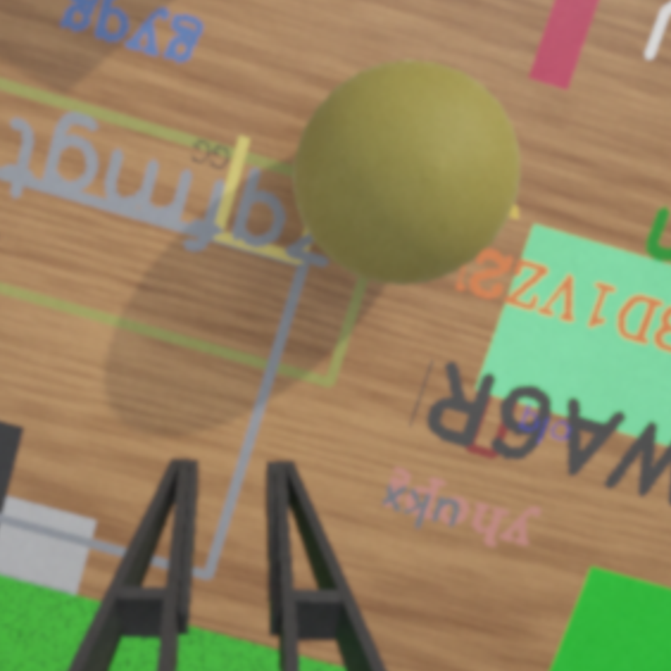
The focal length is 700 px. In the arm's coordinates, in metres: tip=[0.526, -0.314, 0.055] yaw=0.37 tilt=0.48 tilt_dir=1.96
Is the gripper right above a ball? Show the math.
Ball: at (405, 172)
Going straight down, the gripper lands at: (235, 397)
Error right in the image ≈ 0.027 m
Error up in the image ≈ 0.052 m
Image right, in the arm's axes = (cos(yaw), sin(yaw)) = (cos(0.37), sin(0.37)) = (0.932, 0.362)
Image up, in the arm's axes = (-sin(yaw), cos(yaw)) = (-0.362, 0.932)
Move = error right × image right + error up × image up = 0.027 × (0.932, 0.362) + 0.052 × (-0.362, 0.932) = (0.006, 0.058) m
Target = tip + move = (0.526, -0.314) + (0.006, 0.058) = (0.532, -0.256) m
Distance to move = √(0.006² + 0.058²) = 0.058 m
Lined up (within 0.02 m)? 0.058 ≥ 0.02, so no
